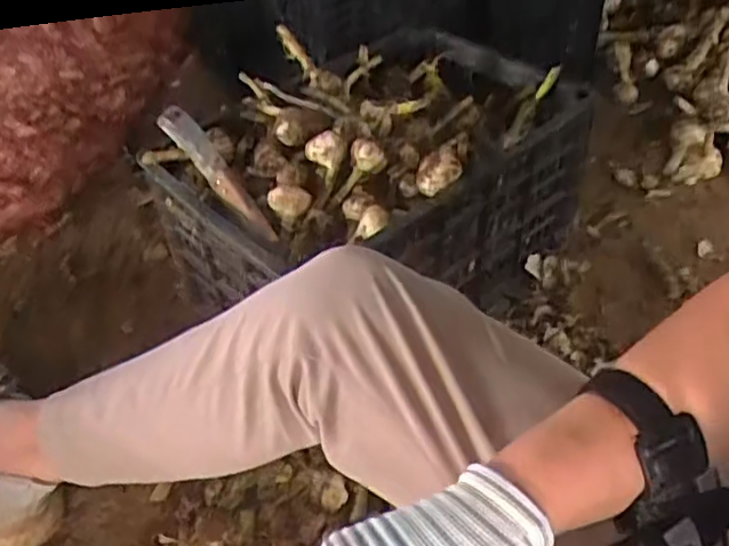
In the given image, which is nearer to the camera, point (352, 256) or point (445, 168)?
point (352, 256)

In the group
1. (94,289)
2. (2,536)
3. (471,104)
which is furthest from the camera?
(94,289)

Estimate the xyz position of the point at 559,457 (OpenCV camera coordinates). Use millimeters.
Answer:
(91, 86, 324)

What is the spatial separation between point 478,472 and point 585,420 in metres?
0.06

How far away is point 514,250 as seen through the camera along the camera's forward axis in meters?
0.89

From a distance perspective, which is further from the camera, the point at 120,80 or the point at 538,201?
the point at 120,80

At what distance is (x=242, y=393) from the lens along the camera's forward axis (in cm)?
53.3

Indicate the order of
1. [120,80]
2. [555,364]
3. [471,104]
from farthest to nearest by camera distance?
[120,80]
[471,104]
[555,364]

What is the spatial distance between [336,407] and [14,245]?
712 millimetres

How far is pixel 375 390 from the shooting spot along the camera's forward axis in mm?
464

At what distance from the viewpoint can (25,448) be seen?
0.64 m

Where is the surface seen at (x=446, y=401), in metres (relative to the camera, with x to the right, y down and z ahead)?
(0.052, 0.082, 0.441)

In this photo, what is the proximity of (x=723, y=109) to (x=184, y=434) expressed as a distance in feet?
3.23

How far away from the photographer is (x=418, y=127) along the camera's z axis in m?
0.79

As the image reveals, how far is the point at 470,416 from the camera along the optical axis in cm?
43.5

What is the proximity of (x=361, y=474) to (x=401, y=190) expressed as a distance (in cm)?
34.4

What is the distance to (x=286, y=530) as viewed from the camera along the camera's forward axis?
2.178ft

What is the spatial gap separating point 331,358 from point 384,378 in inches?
1.67

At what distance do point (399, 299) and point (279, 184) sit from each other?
10.93 inches

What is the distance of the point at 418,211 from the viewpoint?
66.8cm

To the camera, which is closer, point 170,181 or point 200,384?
point 200,384

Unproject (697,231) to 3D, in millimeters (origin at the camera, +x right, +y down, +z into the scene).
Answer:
(494, -62, 1030)

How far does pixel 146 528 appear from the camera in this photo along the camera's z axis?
703 mm
